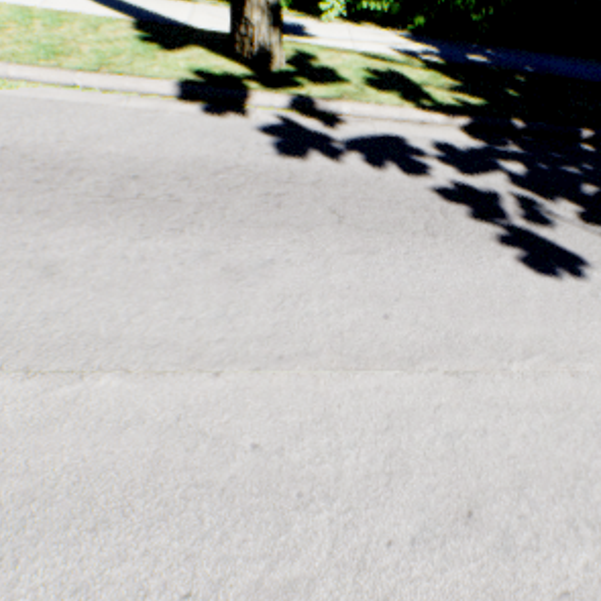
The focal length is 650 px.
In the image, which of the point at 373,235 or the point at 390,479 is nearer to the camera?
the point at 390,479

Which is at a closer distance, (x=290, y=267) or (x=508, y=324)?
(x=508, y=324)

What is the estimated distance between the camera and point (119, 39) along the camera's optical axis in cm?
877

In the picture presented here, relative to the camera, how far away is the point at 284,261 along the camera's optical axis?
551 centimetres

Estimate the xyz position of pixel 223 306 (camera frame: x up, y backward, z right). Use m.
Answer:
(-0.06, -5.01, -0.52)

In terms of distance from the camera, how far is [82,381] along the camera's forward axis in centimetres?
436

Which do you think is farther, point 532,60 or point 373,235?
point 532,60

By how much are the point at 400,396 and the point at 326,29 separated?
747cm

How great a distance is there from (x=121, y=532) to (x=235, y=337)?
1.60m

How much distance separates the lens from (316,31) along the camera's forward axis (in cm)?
1002

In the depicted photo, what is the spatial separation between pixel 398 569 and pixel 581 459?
1.50 metres

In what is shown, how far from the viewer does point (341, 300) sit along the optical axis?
203 inches

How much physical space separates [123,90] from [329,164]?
2498mm

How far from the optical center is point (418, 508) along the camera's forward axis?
3665 mm

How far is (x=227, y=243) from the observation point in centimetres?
566

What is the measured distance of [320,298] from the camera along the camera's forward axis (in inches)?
203

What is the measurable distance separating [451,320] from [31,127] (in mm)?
4513

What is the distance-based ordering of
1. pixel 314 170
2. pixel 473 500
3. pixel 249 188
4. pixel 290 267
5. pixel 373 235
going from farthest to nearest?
pixel 314 170, pixel 249 188, pixel 373 235, pixel 290 267, pixel 473 500

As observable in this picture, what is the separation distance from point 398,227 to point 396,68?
4.02 m

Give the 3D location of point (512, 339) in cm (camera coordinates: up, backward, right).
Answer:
(-31, -490, 168)

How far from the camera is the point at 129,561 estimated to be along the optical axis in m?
3.41

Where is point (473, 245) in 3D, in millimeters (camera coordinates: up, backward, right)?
(512, -5936, 1639)

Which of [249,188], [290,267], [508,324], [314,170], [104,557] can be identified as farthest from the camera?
[314,170]
